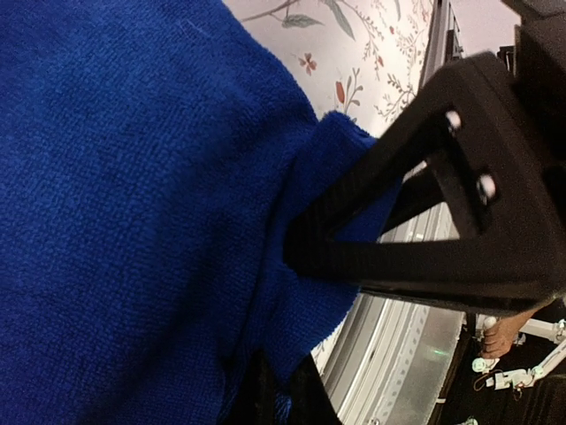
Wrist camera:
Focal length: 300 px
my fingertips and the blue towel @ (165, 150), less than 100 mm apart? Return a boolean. true
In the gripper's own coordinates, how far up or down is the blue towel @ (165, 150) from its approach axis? 70 mm up
